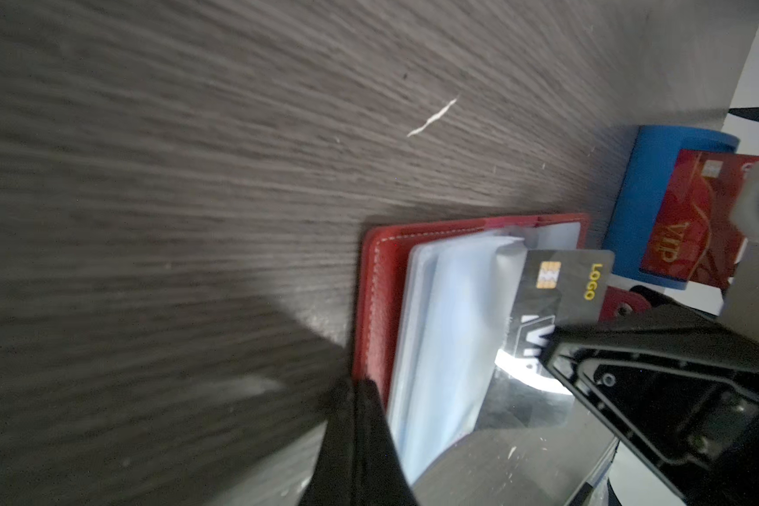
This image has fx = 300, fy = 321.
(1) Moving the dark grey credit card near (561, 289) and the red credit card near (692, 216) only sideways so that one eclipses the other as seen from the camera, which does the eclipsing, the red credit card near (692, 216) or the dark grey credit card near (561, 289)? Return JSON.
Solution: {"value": "the dark grey credit card"}
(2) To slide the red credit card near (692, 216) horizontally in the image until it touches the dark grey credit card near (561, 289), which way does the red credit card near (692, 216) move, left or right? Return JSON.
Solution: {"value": "left"}
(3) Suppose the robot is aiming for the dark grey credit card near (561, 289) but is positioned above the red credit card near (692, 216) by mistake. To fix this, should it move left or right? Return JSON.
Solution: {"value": "left"}
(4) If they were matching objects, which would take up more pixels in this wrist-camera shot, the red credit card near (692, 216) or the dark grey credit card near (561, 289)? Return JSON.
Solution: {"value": "the dark grey credit card"}
